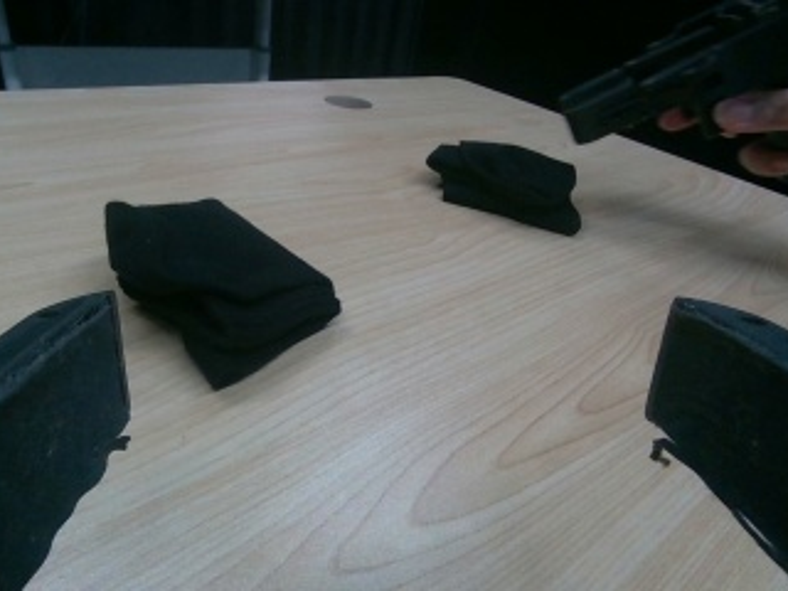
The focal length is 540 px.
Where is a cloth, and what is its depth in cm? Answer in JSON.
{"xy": [213, 277], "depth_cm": 19.8}
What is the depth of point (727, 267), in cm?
33.6
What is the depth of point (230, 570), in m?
0.14
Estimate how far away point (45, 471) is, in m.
0.07
